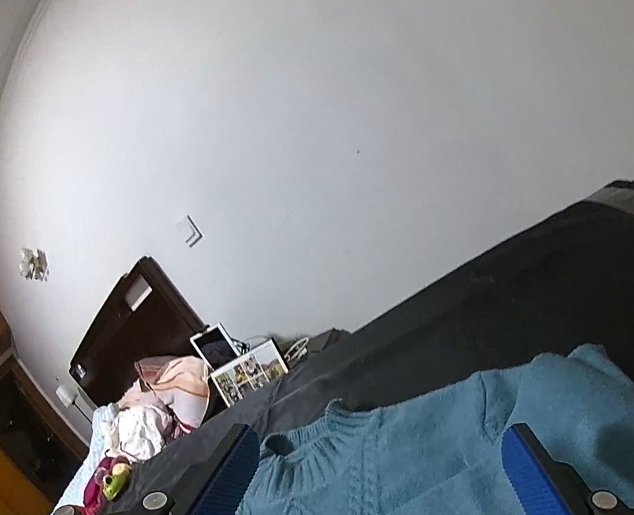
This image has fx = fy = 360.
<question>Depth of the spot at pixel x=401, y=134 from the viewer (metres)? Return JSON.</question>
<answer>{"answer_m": 0.886}</answer>
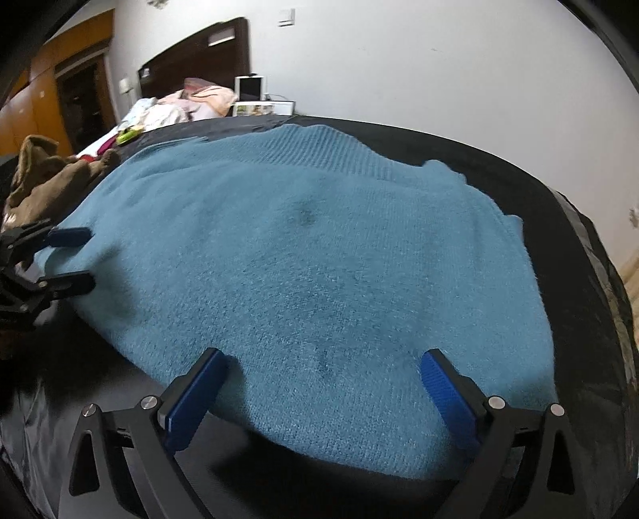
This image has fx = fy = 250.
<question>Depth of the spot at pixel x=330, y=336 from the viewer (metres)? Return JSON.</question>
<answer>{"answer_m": 0.117}</answer>
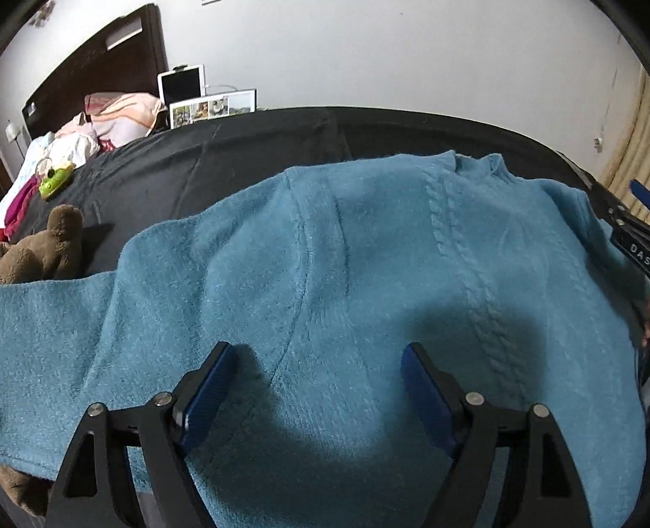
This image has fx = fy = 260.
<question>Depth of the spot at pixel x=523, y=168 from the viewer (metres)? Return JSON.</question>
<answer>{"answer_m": 0.283}</answer>
